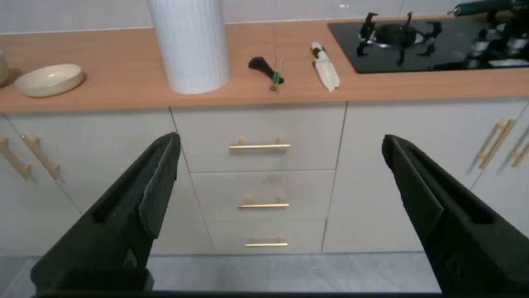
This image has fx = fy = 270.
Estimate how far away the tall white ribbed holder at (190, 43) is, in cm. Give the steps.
Real size ~ 12.8 cm
Endpoints: (161, 48), (225, 39)
Apparent size = sqrt((225 - 161)**2 + (48 - 39)**2) = 65 px
Distance from the camera = focal length * real size / apparent size = 270 * 12.8 / 65 = 53.2 cm
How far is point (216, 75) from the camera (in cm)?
56.9
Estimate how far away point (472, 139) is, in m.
0.641
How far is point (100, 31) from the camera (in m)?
1.027
